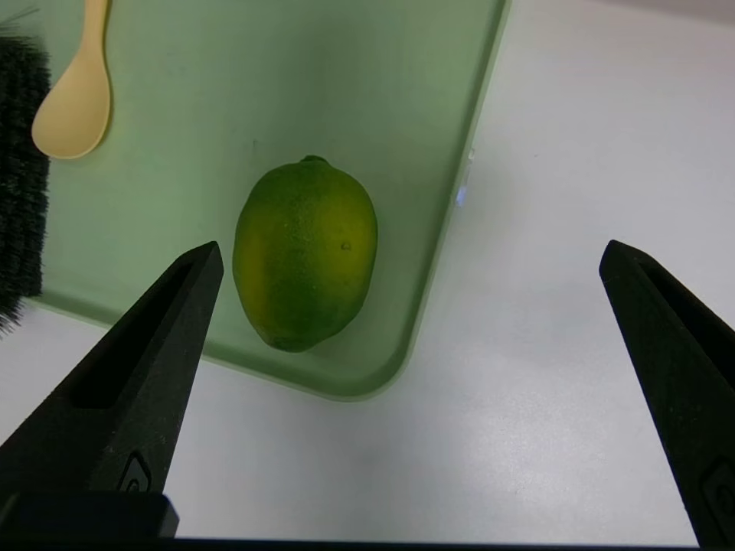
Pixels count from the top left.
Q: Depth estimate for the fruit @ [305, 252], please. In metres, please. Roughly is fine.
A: 0.19 m
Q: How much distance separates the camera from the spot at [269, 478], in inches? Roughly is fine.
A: 10 in
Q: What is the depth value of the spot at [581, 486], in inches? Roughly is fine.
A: 10 in
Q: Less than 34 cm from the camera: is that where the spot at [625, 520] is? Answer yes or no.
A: yes
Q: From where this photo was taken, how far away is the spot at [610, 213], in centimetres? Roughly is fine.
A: 24 cm
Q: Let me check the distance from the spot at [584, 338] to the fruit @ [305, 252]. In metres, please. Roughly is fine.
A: 0.15 m
